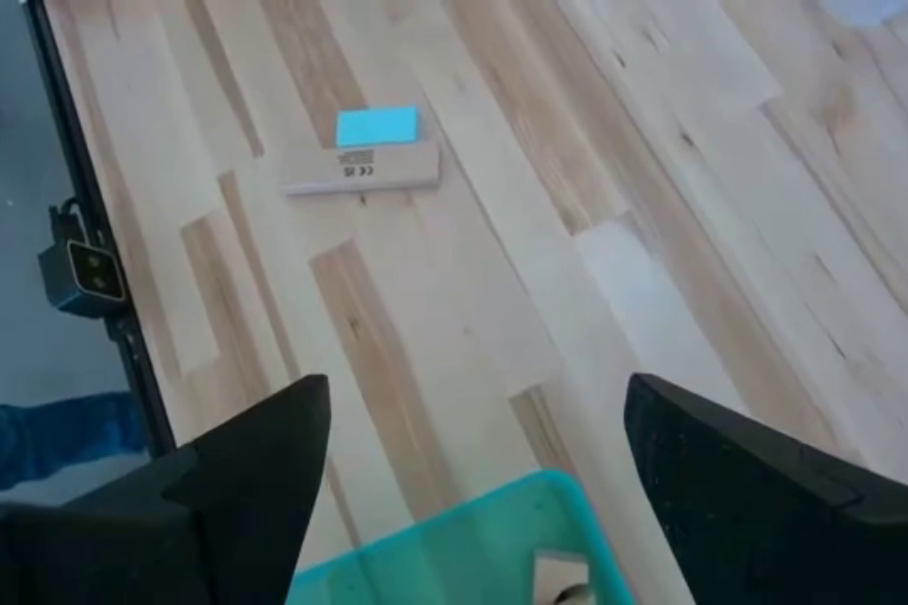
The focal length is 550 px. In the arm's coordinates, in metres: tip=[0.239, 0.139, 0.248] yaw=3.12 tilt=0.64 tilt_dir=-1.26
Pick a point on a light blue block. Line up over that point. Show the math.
Light blue block: at (367, 126)
Where the gripper would land: (537, 426)
Error right in the image ≈ -0.115 m
Error up in the image ≈ 0.221 m
Image right, in the arm's axes = (cos(yaw), sin(yaw)) = (cos(3.12), sin(3.12)) = (-1.000, 0.022)
Image up, in the arm's axes = (-sin(yaw), cos(yaw)) = (-0.022, -1.000)
Move = error right × image right + error up × image up = -0.115 × (-1.000, 0.022) + 0.221 × (-0.022, -1.000) = (0.110, -0.224) m
Target = tip + move = (0.239, 0.139) + (0.110, -0.224) = (0.349, -0.085) m
Length of the move = √(0.110² + (-0.224)²) = 0.250 m
Lined up to begin with (within 0.02 m)? 0.250 ≥ 0.02, so no
